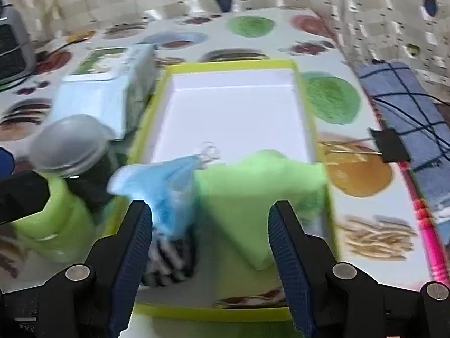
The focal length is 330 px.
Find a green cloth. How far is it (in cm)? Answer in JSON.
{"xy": [256, 196], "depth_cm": 20.5}
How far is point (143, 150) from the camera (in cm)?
29.0
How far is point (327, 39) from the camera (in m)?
0.476
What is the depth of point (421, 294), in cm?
6.3
